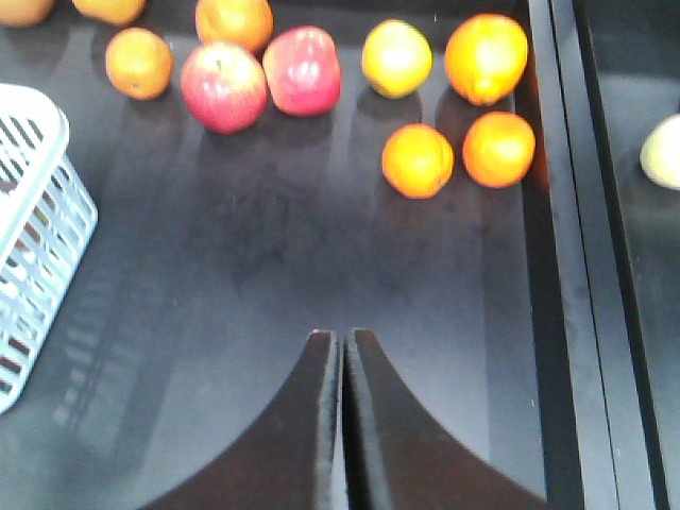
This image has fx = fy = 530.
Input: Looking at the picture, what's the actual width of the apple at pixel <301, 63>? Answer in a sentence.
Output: My estimate is 80 millimeters.
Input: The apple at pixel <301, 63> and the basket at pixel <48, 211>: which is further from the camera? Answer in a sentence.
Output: The apple is more distant.
